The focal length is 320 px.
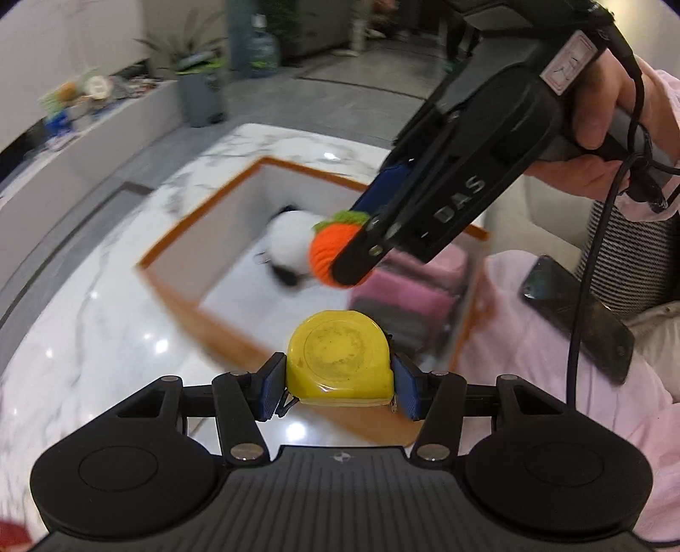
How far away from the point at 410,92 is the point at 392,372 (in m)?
2.28

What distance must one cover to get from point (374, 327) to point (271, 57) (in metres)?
2.66

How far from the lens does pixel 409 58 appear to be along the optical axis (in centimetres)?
266.7

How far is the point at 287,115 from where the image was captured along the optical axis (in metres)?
1.59

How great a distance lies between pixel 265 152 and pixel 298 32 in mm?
2345

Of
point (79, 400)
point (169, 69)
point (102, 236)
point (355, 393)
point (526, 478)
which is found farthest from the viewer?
point (169, 69)

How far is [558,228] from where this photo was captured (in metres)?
0.52

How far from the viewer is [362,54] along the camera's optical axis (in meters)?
2.65

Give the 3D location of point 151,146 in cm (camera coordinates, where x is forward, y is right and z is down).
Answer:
(144.8, -107.2, -78.3)

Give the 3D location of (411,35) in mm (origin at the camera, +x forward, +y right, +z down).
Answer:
(3612, 1068, -3748)

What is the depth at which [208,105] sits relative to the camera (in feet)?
4.84

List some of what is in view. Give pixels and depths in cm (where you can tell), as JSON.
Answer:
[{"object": "orange box", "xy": [204, 238], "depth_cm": 35.0}, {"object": "orange crochet fruit", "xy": [330, 251]}, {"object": "yellow tape measure", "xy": [339, 360], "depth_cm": 13.4}, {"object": "blurred white plush", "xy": [289, 236], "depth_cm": 35.4}]

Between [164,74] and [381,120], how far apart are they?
4.501ft

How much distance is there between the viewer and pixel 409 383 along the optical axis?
112 millimetres

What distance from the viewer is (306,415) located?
0.966 feet

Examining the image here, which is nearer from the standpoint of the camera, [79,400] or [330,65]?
[79,400]

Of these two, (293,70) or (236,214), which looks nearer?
(236,214)

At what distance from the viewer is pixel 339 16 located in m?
2.35
